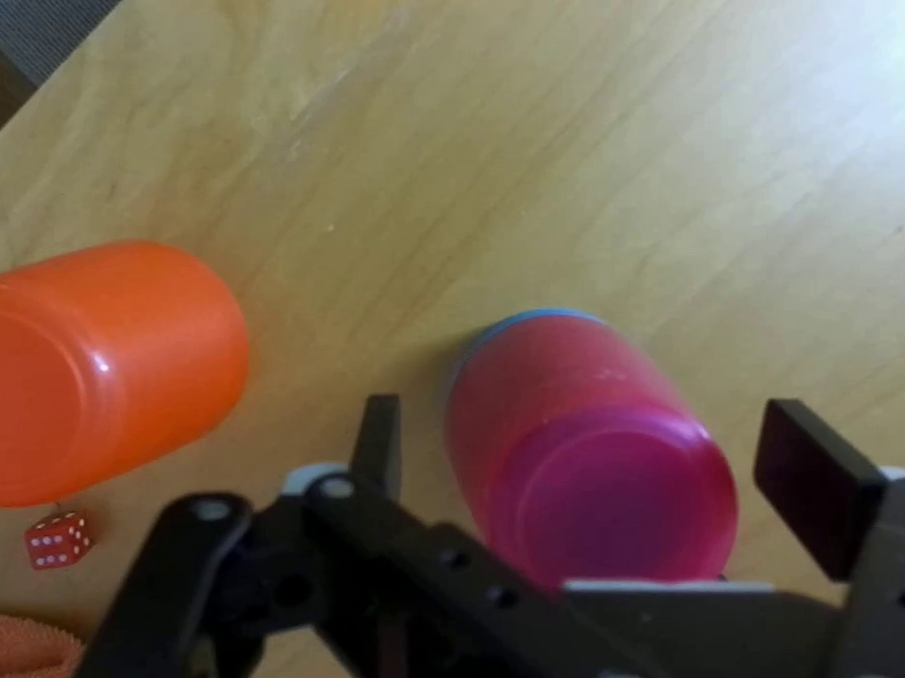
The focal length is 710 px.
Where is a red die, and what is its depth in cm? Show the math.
Location: (57, 540)
Endpoints: (51, 514), (64, 566)
Span in the image = √((64 − 51)² + (566 − 514)²) = 54 px
Actual span ≈ 1.9 cm
Distance = focal length × actual span ÷ span in the image = 710 × 1.9 ÷ 54 = 25.0 cm
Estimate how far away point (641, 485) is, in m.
0.154
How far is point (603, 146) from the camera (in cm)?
24.4
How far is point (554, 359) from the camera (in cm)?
19.1
